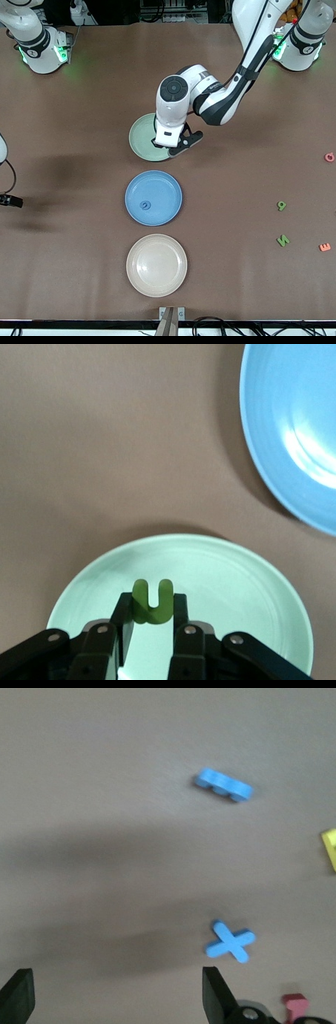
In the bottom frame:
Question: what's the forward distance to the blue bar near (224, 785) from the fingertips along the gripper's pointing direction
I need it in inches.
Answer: 1.2 in

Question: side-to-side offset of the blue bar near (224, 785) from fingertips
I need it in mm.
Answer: 67 mm right

